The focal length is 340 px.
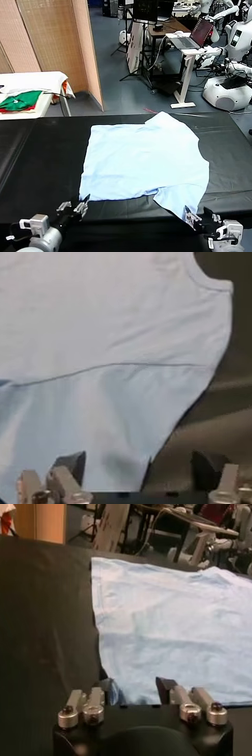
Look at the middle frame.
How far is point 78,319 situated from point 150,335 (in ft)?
0.281

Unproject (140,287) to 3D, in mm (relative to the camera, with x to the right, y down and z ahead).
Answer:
(17, -106, 403)

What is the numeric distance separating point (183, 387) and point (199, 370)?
0.98 inches

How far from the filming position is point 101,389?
0.952ft

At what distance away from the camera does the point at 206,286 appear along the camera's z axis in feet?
1.287

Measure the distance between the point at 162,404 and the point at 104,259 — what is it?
268 millimetres

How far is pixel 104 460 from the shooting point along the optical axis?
0.242m

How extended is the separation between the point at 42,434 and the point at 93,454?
0.047 m

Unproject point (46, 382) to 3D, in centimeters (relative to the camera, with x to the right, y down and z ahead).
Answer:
(-7.1, 0.4, 30.3)

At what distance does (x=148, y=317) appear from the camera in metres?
0.359

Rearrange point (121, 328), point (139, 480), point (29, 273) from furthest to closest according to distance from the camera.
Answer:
point (29, 273)
point (121, 328)
point (139, 480)

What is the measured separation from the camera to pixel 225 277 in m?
0.404

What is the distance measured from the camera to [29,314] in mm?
387

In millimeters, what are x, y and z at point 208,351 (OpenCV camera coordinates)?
(76, -25, 314)

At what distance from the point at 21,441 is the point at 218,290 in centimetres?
26.5

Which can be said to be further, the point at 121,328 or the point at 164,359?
the point at 121,328

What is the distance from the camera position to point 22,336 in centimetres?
35.8

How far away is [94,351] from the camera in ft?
1.079

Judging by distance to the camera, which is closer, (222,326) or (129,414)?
(129,414)

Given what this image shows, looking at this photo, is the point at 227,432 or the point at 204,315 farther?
the point at 204,315

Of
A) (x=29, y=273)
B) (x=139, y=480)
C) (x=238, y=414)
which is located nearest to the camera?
(x=139, y=480)

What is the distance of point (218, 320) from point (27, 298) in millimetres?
227

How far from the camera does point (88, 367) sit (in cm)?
31.2
